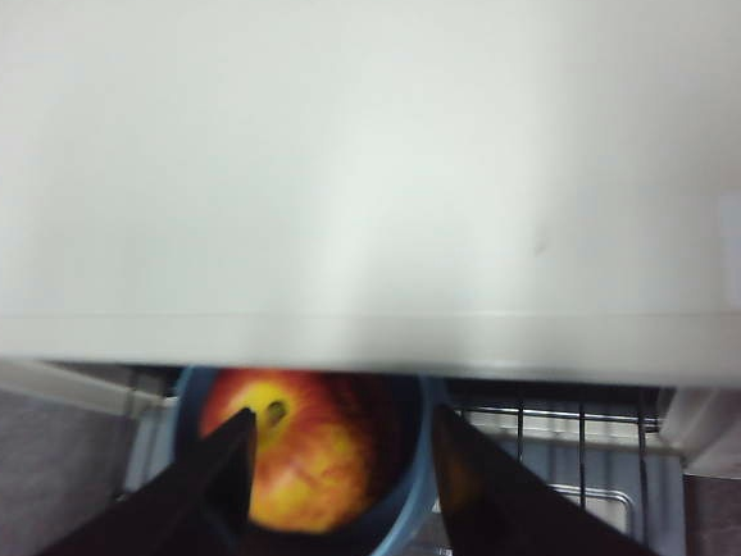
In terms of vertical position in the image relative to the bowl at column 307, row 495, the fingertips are further up.
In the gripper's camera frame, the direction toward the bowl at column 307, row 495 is down.
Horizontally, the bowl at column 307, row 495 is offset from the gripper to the left.
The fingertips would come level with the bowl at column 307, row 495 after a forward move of 0.038 metres.
